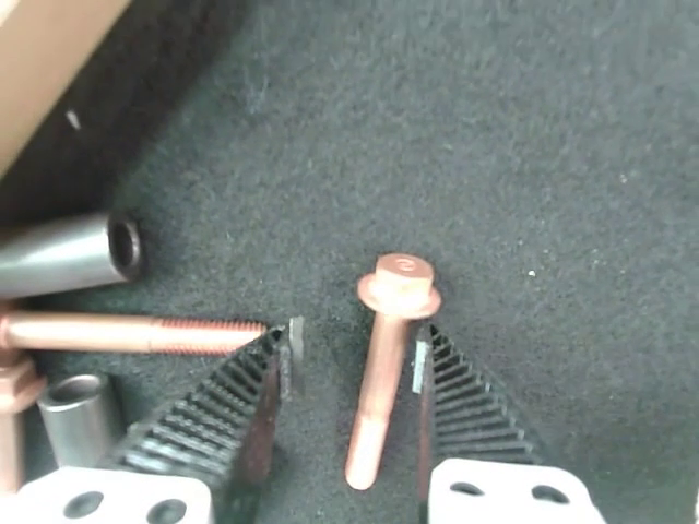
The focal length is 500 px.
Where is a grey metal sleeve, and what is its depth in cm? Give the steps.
Pixel: (93, 250)
Edges: (62, 220), (73, 289)
Size in pixels = √((73 - 62)² + (289 - 220)²) = 70 px
Real size ≈ 1.7 cm
Distance from the camera = focal length · real size / size in pixels = 500 · 1.7 / 70 = 12.1 cm
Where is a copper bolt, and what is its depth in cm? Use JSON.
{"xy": [25, 330], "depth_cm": 13.0}
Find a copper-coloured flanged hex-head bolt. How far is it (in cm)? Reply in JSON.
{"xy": [399, 292], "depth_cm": 12.2}
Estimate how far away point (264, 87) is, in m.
0.116
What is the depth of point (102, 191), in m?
0.125
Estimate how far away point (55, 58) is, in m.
0.103
